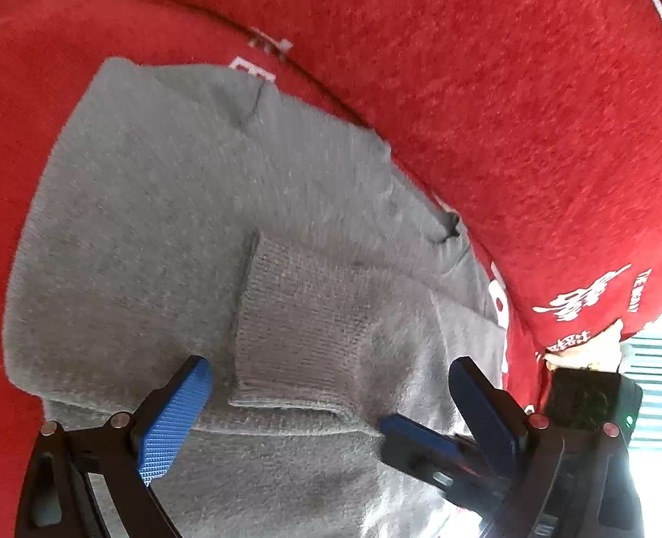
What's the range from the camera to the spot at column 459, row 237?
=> 11.1 inches.
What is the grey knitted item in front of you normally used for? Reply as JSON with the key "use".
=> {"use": "wearing on the upper body to keep warm"}
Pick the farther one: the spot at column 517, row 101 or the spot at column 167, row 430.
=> The spot at column 517, row 101.
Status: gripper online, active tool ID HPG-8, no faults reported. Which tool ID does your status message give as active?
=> The active tool ID is HPG-8.
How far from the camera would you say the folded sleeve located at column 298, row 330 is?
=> 5.7 inches.
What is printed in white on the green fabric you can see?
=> The fabric is red, not green.
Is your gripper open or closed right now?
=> Your gripper is open.
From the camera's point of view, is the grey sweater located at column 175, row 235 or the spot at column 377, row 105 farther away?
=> The spot at column 377, row 105.
